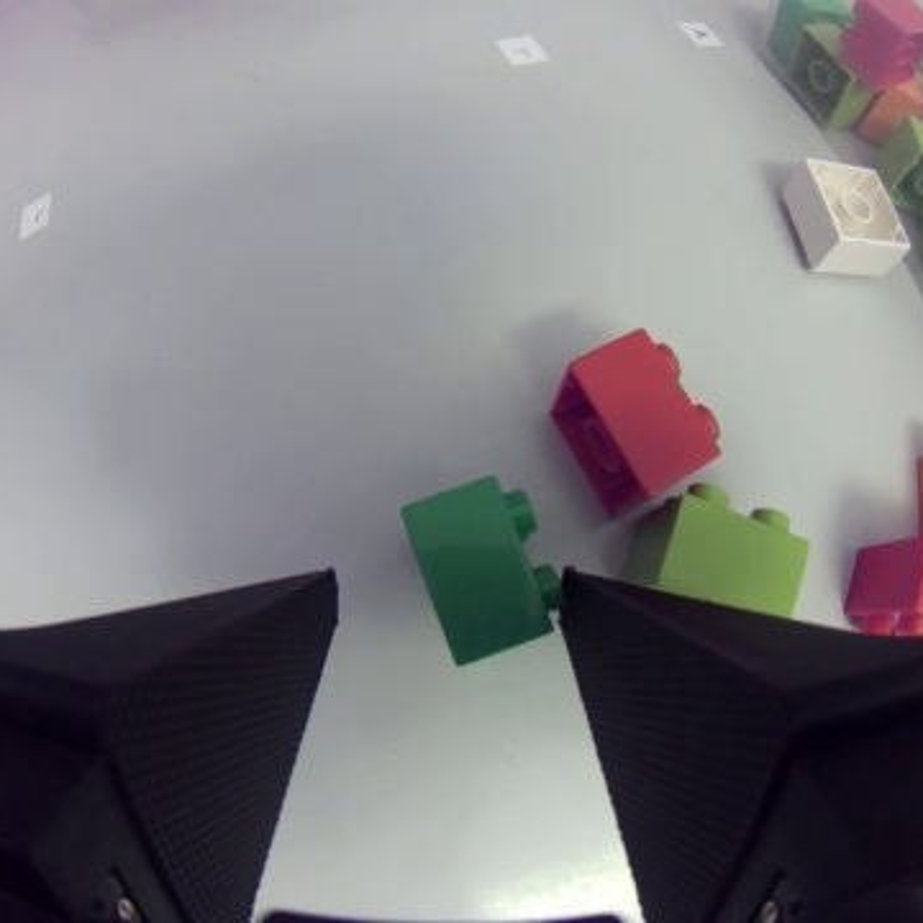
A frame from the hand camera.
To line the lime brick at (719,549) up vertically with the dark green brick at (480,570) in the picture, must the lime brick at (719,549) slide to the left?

yes

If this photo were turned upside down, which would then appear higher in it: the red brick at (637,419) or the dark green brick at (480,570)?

the dark green brick

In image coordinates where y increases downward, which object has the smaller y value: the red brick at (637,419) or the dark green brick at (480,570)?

the red brick

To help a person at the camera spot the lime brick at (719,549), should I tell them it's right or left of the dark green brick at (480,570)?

right

